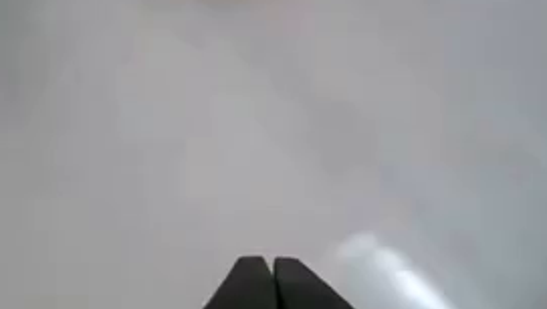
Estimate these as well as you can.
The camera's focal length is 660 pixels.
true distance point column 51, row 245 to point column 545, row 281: 18.3 cm.
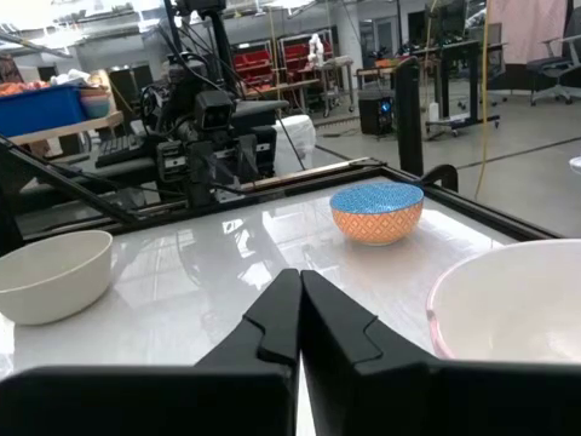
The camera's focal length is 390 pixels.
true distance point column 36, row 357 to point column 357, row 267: 37.0 cm.
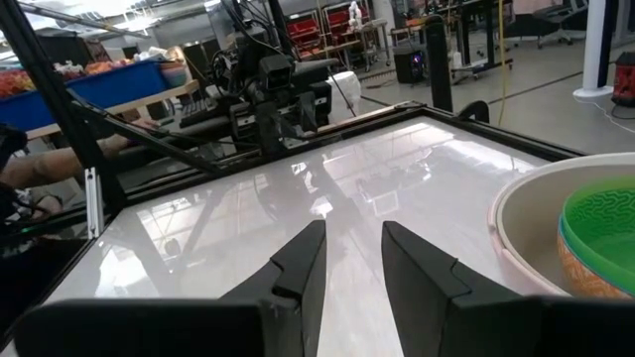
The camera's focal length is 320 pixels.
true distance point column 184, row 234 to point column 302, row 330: 50.9 cm.
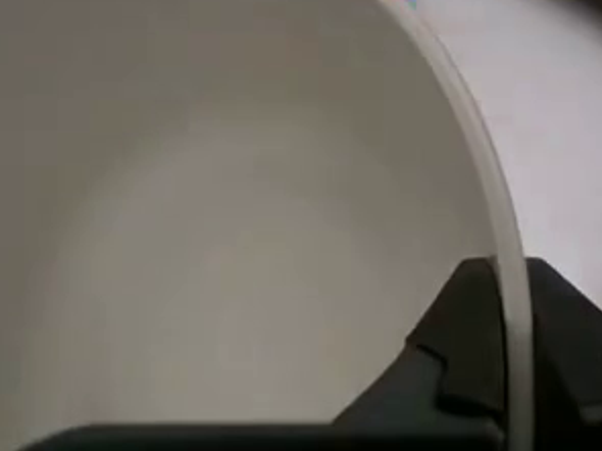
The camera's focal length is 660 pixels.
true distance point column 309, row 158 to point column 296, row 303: 3.4 cm.
